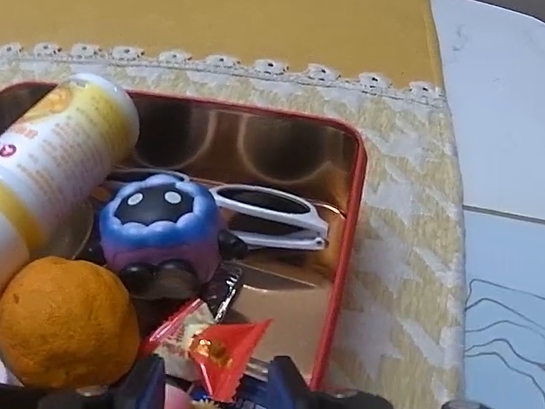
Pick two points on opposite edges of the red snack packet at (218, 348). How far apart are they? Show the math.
Real size ~ 2.0 cm
Opposite edges: (194, 337), (247, 362)
Size in pixels = sqrt((247 - 194)**2 + (362 - 337)**2) = 59 px
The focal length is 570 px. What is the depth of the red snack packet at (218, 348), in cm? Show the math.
Depth = focal length * real size / size in pixels = 570 * 2.0 / 59 = 19.3 cm
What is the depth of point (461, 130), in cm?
32.7
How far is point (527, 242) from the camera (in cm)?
26.8
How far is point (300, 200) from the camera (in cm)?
26.2
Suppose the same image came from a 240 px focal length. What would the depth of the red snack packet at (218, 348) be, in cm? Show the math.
Depth = focal length * real size / size in pixels = 240 * 2.0 / 59 = 8.1 cm
